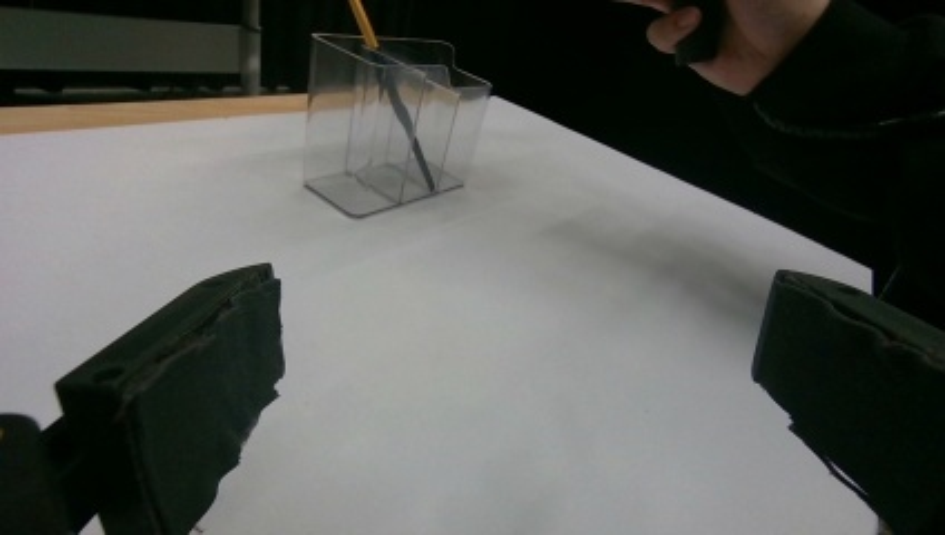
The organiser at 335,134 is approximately 12.9 centimetres in width.
